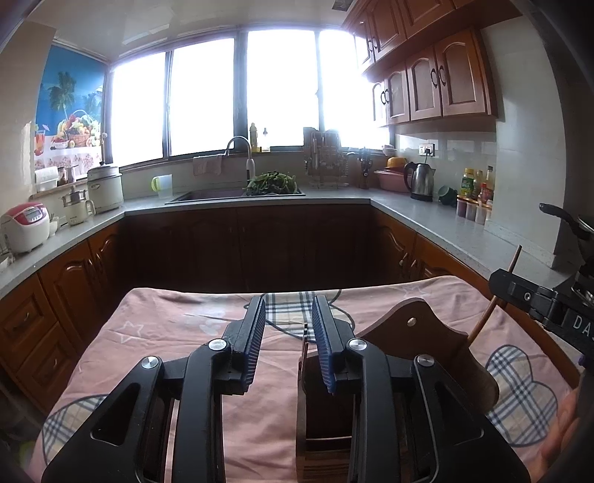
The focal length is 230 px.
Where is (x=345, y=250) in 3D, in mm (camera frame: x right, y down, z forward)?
(334, 40, 1248)

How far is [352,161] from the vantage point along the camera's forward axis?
4.786ft

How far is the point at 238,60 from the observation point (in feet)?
4.719

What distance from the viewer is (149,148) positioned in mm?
1652

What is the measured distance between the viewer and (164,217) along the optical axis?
1.128 m

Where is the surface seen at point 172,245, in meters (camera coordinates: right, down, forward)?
(-0.639, 0.009, 1.188)

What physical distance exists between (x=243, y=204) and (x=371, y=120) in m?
1.232

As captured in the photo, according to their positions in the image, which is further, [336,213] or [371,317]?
[336,213]

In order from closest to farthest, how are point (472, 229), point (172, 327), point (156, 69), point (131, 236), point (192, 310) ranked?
point (172, 327), point (192, 310), point (472, 229), point (131, 236), point (156, 69)

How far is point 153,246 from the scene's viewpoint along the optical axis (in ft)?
3.875

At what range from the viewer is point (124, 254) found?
1.112 metres

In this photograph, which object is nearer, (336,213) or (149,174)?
(336,213)

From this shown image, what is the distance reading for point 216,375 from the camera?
0.067 m

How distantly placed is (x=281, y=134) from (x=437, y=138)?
1.186 m

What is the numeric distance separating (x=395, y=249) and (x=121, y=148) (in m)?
2.334

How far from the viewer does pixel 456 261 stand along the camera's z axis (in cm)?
52.4

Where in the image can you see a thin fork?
[305,344]

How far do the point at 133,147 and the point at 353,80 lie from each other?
2.034 metres
